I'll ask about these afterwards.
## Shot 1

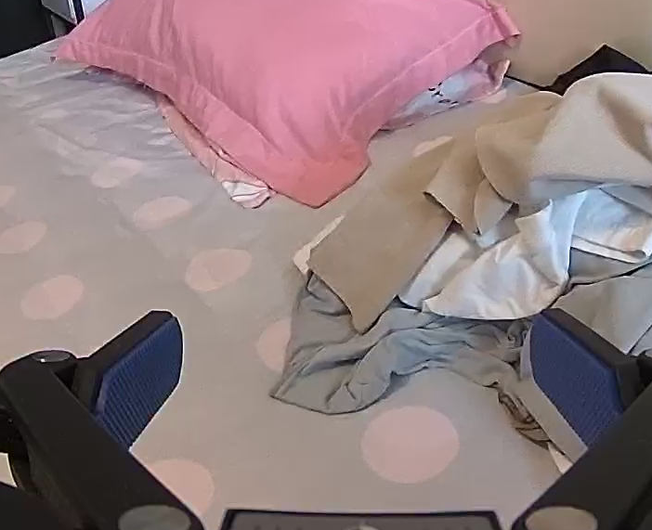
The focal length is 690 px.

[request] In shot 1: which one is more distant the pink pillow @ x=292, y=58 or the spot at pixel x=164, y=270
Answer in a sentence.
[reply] Given the pink pillow @ x=292, y=58 and the spot at pixel x=164, y=270, the farther one from the lens is the pink pillow @ x=292, y=58.
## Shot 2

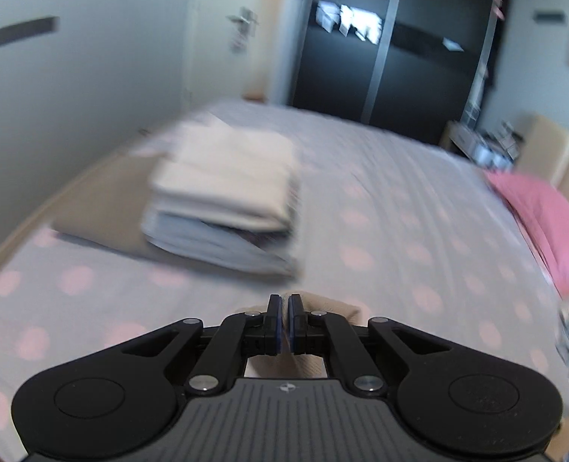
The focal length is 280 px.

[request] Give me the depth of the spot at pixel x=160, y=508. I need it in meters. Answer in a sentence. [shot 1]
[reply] The spot at pixel x=160, y=508 appears at a camera distance of 0.07 meters.
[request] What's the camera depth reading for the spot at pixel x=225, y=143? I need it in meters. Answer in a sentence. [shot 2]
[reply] The z-distance from the camera to the spot at pixel x=225, y=143 is 0.47 meters.
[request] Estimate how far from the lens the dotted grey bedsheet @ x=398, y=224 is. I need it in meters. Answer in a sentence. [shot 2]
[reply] From the lens, the dotted grey bedsheet @ x=398, y=224 is about 0.70 meters away.
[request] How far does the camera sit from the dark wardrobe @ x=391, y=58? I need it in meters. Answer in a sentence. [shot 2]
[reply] Measured from the camera, the dark wardrobe @ x=391, y=58 is 1.96 meters away.
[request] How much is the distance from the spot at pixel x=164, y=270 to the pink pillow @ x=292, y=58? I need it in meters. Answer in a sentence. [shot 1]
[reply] The actual distance between the spot at pixel x=164, y=270 and the pink pillow @ x=292, y=58 is close to 0.35 meters.
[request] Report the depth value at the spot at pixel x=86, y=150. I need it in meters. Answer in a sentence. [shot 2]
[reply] The spot at pixel x=86, y=150 is at a depth of 1.41 meters.
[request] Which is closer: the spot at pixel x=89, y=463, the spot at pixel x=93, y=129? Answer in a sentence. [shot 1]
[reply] Comparing the spot at pixel x=89, y=463 and the spot at pixel x=93, y=129, the smaller distance from the camera belongs to the spot at pixel x=89, y=463.
